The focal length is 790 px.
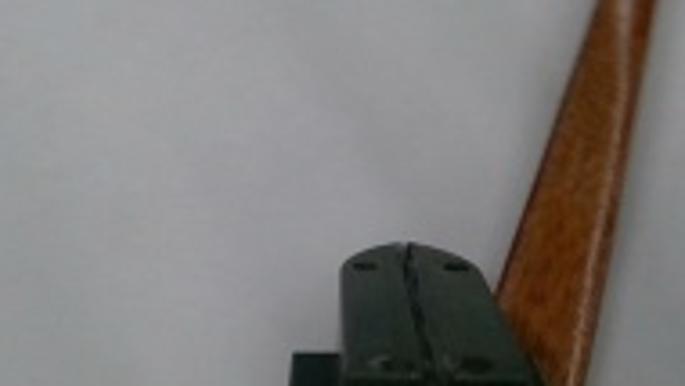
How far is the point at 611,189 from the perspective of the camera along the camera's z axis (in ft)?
0.388

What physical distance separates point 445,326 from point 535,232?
0.138ft

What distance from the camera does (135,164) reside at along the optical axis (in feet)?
0.412

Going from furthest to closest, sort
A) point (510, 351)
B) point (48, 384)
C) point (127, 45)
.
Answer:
1. point (127, 45)
2. point (48, 384)
3. point (510, 351)

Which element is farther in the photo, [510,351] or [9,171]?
[9,171]

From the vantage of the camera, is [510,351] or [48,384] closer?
[510,351]

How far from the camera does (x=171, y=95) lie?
0.130 m

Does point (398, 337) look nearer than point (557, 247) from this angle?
Yes

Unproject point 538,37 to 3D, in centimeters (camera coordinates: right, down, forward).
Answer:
(3.2, -2.5, 13.0)

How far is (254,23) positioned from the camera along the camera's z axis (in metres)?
0.134

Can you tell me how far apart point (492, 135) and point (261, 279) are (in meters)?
0.042

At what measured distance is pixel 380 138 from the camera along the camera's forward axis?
125 millimetres

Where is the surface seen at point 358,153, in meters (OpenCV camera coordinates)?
(0.002, -0.006, 0.124)

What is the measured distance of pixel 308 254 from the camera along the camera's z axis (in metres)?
0.118

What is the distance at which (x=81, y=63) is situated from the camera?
13.4cm

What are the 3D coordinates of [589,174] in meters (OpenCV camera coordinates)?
(0.037, -0.003, 0.119)

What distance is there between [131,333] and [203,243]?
0.68 inches

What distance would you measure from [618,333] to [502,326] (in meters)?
0.039

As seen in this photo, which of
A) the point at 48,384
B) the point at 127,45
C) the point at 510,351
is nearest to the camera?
the point at 510,351

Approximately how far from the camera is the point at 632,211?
0.386 feet

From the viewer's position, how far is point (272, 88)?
12.9cm

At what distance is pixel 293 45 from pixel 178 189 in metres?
0.031
